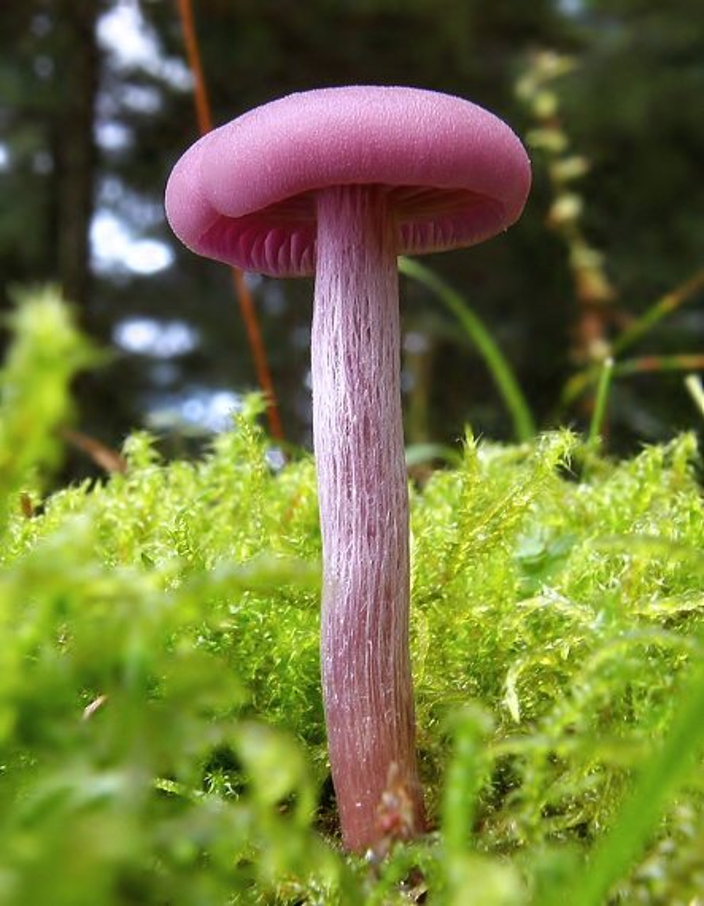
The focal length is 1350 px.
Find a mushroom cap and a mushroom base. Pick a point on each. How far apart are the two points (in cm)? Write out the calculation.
Mushroom cap: pixel (340, 150), depth: about 12.2 cm
Mushroom base: pixel (364, 520), depth: about 13.5 cm
Offset across the image: about 3.4 cm
Depth offset = 13.5 - 12.2 = 1.3 cm
Total distance = sqrt(offset across the image^2 + depth offset^2) = sqrt(3.4^2 + 1.3^2) = 3.6 cm
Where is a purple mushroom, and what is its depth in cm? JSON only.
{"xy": [352, 245], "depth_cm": 13.7}
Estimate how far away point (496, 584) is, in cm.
16.0
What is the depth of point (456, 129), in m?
0.123
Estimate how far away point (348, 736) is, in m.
0.132
